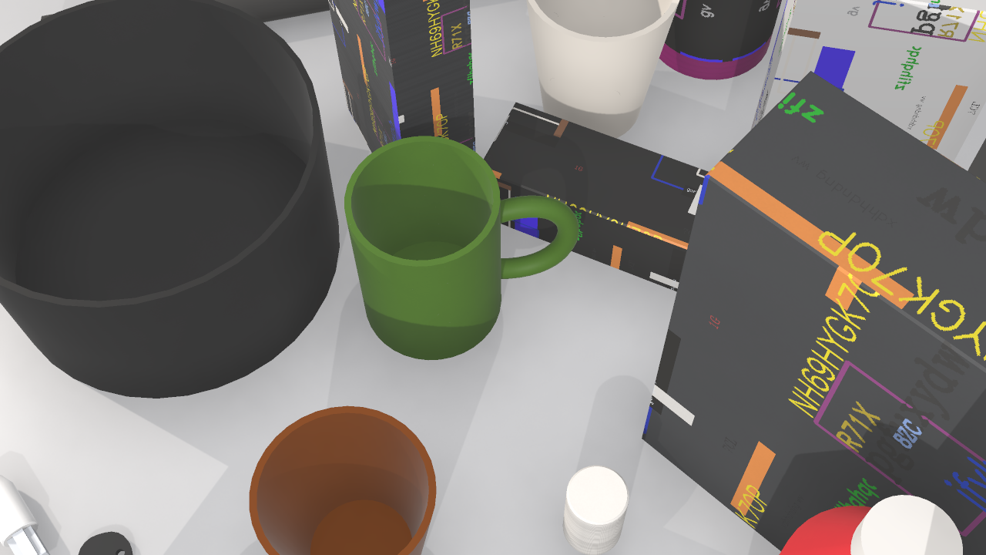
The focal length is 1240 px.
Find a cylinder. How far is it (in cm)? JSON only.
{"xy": [595, 509], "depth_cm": 51.4}
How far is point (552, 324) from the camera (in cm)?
60.6
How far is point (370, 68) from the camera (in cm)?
56.7
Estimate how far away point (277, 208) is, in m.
0.636
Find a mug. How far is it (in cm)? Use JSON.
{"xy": [434, 220], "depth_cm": 60.9}
